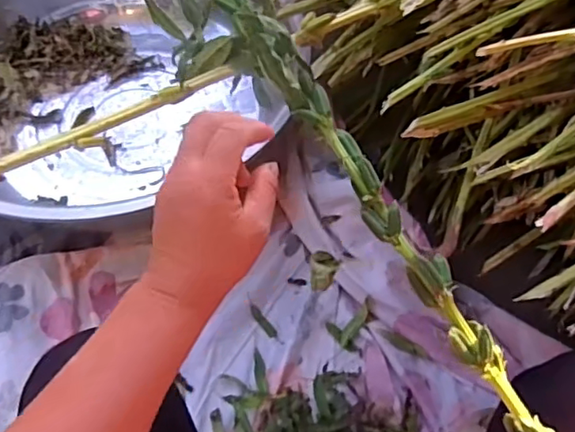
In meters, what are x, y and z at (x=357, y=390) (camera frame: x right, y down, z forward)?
(0.106, 0.257, 0.869)

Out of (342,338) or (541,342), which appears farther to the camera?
(342,338)

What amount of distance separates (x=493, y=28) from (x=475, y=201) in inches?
18.99

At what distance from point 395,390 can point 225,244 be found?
608mm

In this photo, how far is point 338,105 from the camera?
104.3 cm

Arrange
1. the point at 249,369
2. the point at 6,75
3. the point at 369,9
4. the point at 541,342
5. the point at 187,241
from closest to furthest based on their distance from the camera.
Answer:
the point at 187,241
the point at 369,9
the point at 541,342
the point at 249,369
the point at 6,75

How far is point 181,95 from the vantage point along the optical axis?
518mm

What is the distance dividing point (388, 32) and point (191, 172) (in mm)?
590

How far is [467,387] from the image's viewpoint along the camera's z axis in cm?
85.0

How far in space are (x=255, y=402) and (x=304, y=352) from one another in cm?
10.2

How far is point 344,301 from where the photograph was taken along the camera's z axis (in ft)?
3.049

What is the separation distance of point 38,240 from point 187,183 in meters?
0.757

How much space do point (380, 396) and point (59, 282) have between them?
1.733ft

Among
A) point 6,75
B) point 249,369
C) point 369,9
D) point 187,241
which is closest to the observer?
point 187,241

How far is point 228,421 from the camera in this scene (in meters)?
0.858

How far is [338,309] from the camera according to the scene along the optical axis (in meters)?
0.928

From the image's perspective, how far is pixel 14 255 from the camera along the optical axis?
3.279ft

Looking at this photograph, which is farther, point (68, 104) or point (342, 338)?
point (68, 104)

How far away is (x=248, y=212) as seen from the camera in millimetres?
351

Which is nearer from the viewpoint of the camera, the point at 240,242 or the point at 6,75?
the point at 240,242

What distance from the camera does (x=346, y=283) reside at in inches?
36.63

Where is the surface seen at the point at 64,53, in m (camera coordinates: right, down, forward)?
(-0.463, -0.342, 1.214)

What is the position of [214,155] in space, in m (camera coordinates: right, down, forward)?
(-0.042, -0.036, 0.342)
